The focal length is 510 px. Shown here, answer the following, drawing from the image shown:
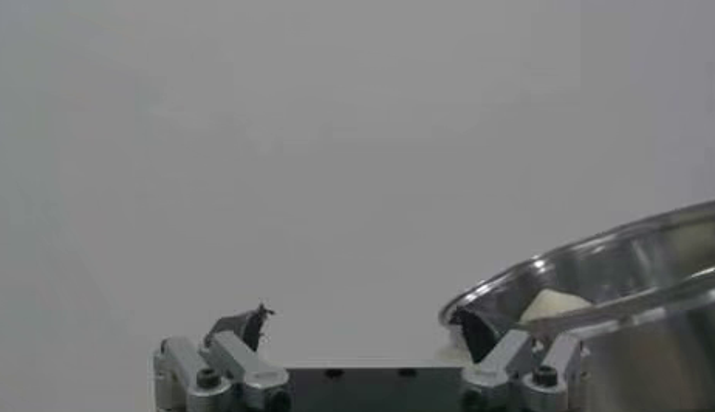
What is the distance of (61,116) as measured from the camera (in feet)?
2.087

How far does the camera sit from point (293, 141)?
27.13 inches

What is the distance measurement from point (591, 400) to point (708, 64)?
760mm

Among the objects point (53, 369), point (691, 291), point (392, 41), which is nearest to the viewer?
point (691, 291)

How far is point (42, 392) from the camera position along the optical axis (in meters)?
0.610

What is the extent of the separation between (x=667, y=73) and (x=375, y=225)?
1.747 feet

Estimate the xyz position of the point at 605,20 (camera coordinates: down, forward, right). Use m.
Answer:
(-0.288, 0.803, 0.387)

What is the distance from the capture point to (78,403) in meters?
0.616

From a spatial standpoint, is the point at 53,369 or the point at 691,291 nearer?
the point at 691,291

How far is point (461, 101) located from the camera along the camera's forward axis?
742 mm

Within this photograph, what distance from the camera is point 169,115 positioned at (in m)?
0.661

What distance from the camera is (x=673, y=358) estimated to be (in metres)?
0.285

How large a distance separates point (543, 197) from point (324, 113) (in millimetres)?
339

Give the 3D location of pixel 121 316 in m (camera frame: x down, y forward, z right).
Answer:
(0.140, 0.633, -0.300)

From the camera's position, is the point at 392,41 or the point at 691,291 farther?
the point at 392,41

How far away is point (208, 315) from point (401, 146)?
34.5 cm

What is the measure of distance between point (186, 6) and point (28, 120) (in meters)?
0.252

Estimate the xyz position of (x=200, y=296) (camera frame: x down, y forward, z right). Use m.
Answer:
(0.117, 0.651, -0.203)

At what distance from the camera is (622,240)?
526 millimetres

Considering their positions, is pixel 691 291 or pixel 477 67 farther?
pixel 477 67

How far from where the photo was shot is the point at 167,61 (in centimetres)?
66.6

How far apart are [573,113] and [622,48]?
0.142 m

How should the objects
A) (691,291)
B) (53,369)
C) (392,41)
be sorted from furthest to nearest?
(392,41) > (53,369) > (691,291)
